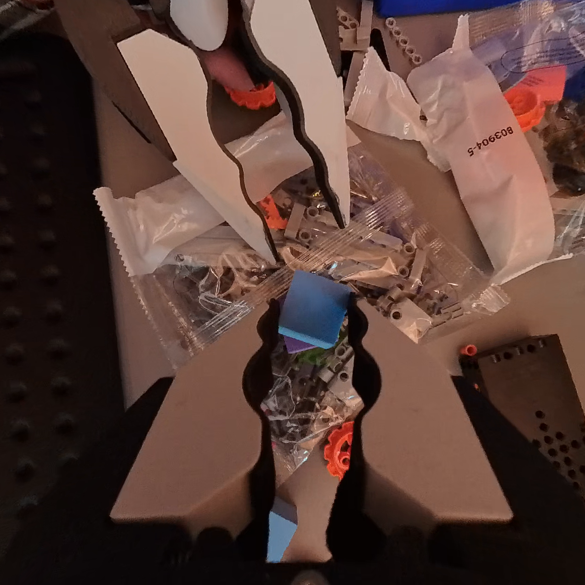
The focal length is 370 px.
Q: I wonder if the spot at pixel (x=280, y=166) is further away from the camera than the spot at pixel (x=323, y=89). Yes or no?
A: yes
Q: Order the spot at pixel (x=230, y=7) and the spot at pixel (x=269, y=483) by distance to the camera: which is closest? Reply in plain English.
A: It's the spot at pixel (x=269, y=483).
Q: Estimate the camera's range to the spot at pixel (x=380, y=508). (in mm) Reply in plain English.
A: Looks like 66 mm.
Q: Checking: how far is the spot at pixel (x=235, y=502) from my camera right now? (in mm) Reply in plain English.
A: Its depth is about 64 mm.
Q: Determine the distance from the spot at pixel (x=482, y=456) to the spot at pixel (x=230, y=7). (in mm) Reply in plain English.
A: They're about 197 mm apart.
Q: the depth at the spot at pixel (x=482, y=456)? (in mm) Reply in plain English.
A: That's 67 mm.
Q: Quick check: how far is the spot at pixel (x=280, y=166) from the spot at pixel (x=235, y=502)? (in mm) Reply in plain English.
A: It comes to 210 mm.
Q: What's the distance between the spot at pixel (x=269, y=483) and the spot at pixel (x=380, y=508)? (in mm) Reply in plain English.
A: Looks like 23 mm.
